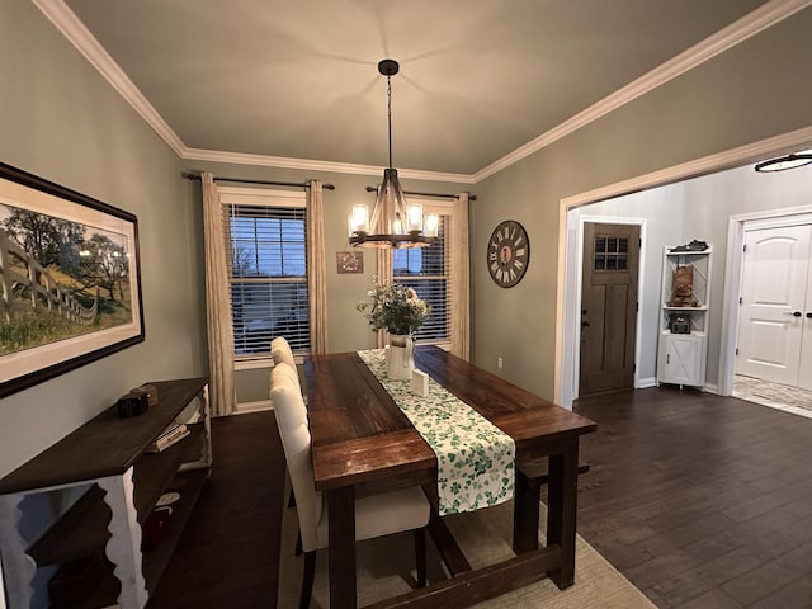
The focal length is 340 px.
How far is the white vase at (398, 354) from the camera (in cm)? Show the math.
Endpoints: (400, 334), (400, 380)
True span ≈ 29.4 cm
Span in the image = 380 − 334 = 46 px
Depth = focal length × true span ÷ span in the image = 340 × 29.4 ÷ 46 = 217.3 cm
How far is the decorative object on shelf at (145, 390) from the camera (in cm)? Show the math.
Endpoints: (130, 391), (157, 391)
True span ≈ 15.8 cm
Span in the image = 157 − 130 = 27 px
Depth = focal length × true span ÷ span in the image = 340 × 15.8 ÷ 27 = 199.0 cm
